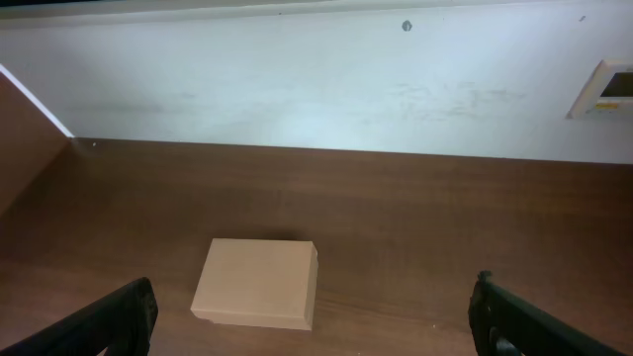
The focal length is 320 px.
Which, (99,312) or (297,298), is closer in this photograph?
(99,312)

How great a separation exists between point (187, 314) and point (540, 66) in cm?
83.0

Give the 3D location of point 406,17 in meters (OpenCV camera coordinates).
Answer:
(0.166, -0.287, 0.575)

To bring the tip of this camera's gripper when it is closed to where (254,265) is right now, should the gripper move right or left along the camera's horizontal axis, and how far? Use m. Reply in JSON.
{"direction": "left", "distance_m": 0.105}

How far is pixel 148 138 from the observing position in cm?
100.2

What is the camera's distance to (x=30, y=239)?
81.1 centimetres

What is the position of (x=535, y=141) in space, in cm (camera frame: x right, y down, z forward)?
(50.7, -8.0, 72.7)

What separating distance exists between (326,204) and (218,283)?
31.0cm

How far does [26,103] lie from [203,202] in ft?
2.109

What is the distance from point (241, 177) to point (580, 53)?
757 millimetres

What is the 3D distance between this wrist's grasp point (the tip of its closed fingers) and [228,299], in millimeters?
495

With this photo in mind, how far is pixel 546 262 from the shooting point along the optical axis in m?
0.609

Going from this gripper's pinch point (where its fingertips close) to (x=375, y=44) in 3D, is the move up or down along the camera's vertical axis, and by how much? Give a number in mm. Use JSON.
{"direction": "up", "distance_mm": 294}

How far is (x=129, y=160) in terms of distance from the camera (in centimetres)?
96.0

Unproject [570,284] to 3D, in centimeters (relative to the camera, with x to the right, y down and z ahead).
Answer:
(46.8, 19.6, 57.9)

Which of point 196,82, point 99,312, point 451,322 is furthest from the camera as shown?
point 196,82

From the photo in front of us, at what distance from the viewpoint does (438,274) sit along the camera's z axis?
622 mm

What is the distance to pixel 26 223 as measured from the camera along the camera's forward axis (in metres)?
0.848

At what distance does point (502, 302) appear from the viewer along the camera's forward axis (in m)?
0.079

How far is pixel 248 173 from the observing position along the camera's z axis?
0.859m

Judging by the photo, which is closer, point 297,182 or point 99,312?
point 99,312

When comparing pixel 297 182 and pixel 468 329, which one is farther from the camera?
pixel 297 182

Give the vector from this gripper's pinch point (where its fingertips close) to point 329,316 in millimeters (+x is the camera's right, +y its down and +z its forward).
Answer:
(31, 227, 503)

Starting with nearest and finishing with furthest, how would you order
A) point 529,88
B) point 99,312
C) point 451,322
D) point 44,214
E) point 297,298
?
point 99,312 → point 297,298 → point 451,322 → point 529,88 → point 44,214

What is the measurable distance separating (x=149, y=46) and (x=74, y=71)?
10.89 inches

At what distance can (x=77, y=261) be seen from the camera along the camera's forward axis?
0.750m

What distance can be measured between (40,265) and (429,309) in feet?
2.888
